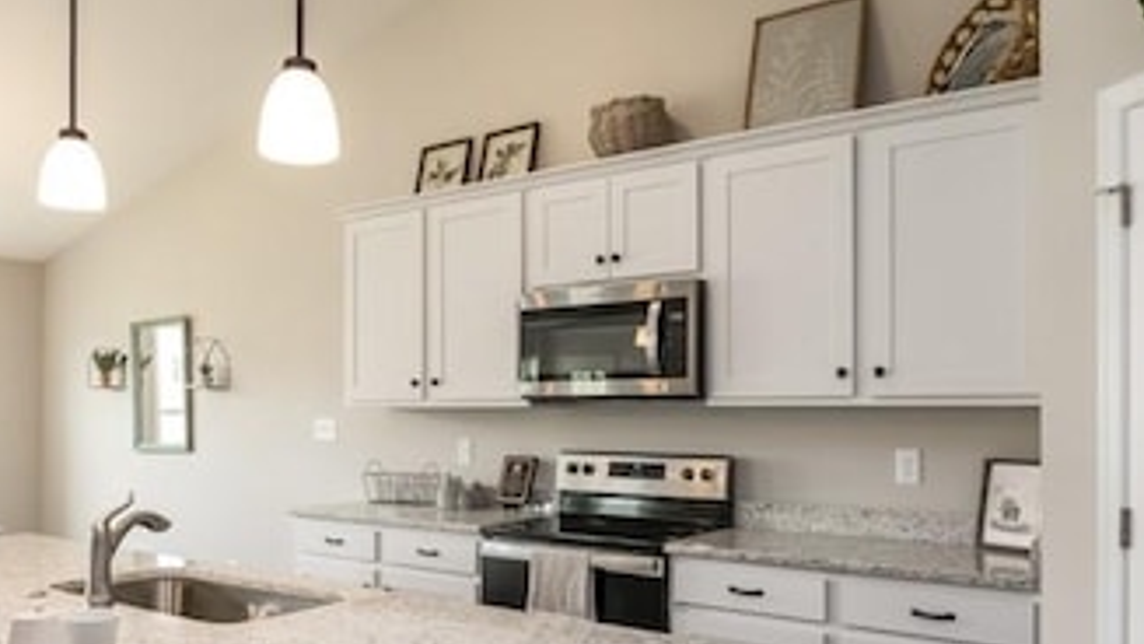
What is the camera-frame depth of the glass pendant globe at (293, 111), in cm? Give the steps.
Opposite edges: (298, 56), (298, 167)
True span parallel to the image plane ~ 20.1 cm
Apparent span = 167 - 56 = 111 px
Focal length ~ 970 px
Distance = focal length * true span / apparent span = 970 * 20.1 / 111 = 175.6 cm
